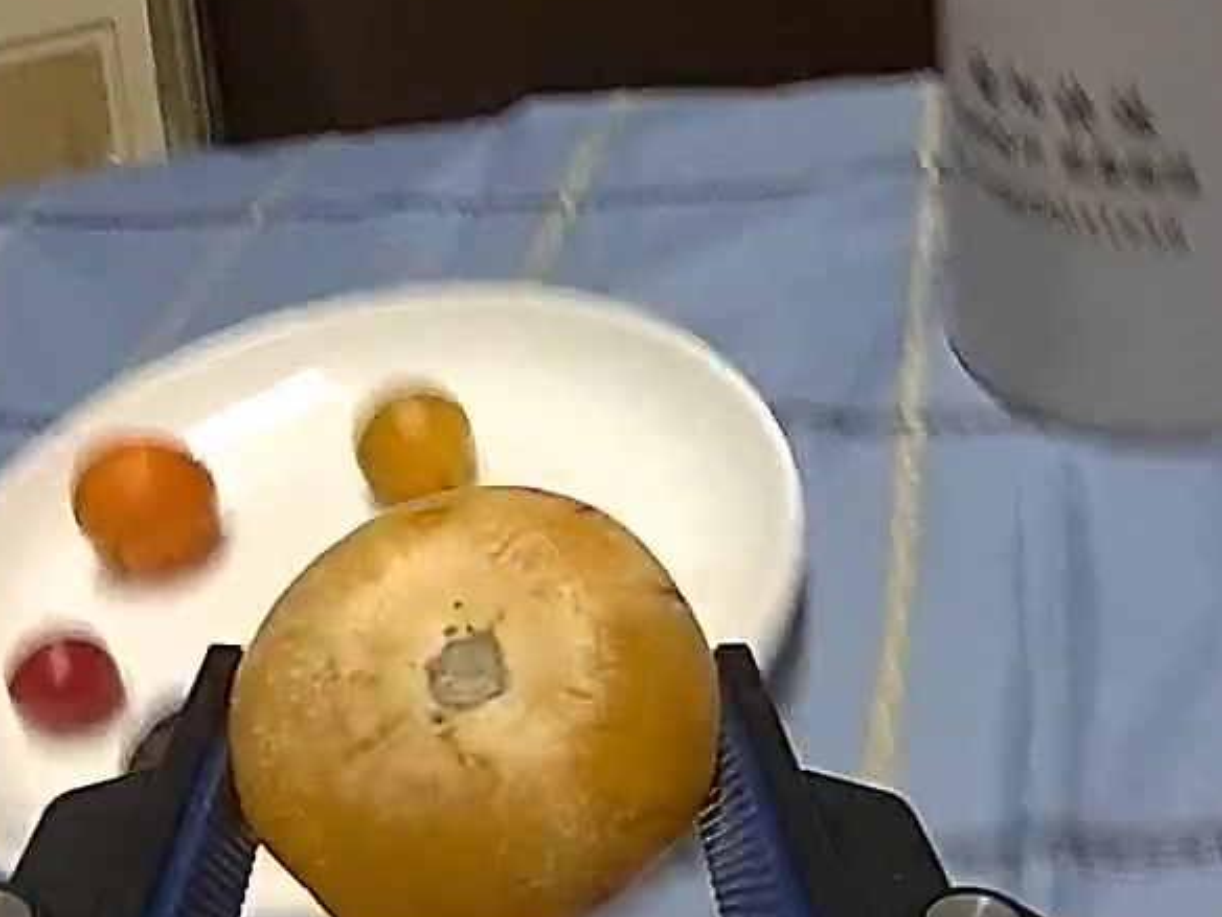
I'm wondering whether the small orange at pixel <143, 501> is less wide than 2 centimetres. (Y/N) N
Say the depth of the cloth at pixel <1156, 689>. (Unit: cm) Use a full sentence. Relative to the camera, the cloth at pixel <1156, 689> sits at a depth of 28.5 centimetres.
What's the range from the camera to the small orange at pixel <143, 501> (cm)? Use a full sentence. In camera coordinates, the small orange at pixel <143, 501> has a depth of 37.6 centimetres.
